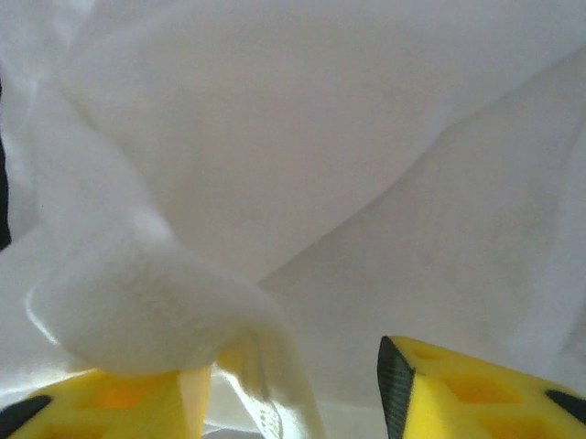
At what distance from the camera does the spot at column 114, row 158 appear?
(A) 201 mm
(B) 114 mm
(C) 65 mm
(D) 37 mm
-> B
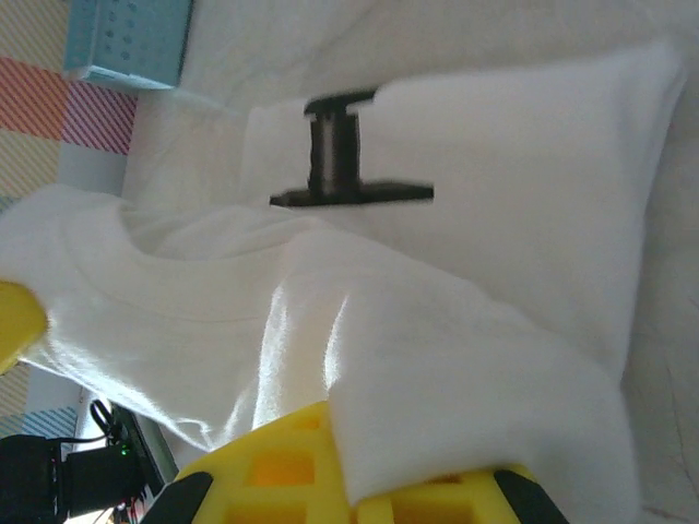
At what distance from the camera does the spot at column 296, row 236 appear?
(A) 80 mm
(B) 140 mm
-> B
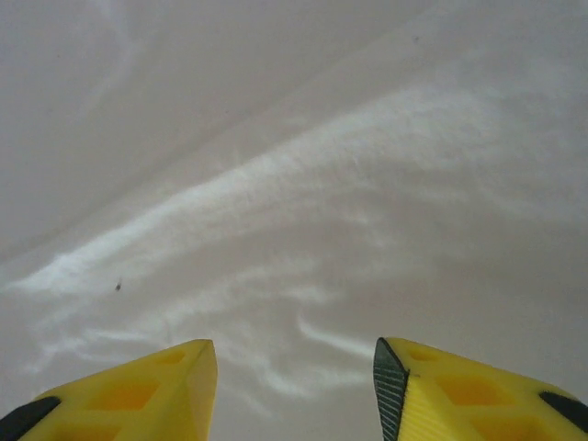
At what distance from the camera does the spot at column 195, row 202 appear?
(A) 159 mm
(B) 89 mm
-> A
